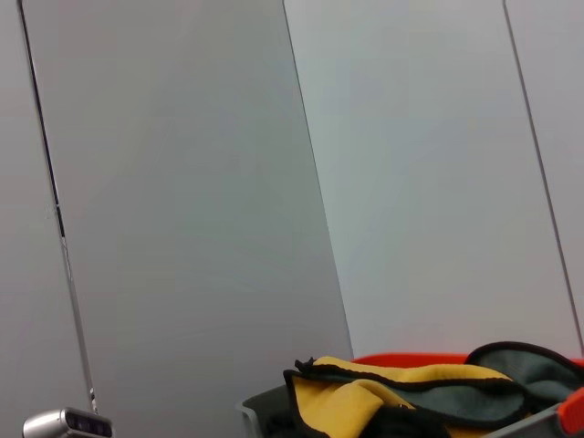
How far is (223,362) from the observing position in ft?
2.633

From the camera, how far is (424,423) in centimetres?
48.1

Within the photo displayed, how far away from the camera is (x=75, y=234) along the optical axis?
2.492 feet

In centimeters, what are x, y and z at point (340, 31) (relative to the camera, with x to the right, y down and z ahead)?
(6.5, -28.8, 84.5)

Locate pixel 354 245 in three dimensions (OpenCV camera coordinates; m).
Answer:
(0.087, 0.039, 0.852)

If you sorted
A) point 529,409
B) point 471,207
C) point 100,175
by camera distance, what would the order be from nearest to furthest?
point 529,409
point 471,207
point 100,175

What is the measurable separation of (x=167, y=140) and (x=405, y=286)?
0.407 metres

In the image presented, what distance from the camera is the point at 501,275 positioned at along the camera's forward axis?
2.127ft

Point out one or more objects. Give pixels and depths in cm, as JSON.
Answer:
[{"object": "towel", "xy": [365, 383], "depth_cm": 51.3}, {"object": "pale panelled wall", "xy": [182, 182], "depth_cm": 82.3}, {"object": "box", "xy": [260, 405], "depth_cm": 67.0}, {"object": "grey cloth", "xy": [529, 370], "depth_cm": 57.0}]

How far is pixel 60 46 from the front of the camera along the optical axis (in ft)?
2.594

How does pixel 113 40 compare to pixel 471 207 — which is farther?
pixel 113 40

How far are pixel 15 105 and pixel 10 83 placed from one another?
31mm

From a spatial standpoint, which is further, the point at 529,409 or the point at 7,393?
the point at 7,393

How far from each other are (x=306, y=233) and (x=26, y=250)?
1.308 ft

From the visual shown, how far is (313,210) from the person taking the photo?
895mm

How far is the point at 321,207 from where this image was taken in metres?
0.902

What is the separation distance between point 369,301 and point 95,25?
1.879 feet

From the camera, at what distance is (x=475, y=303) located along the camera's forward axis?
2.227 feet
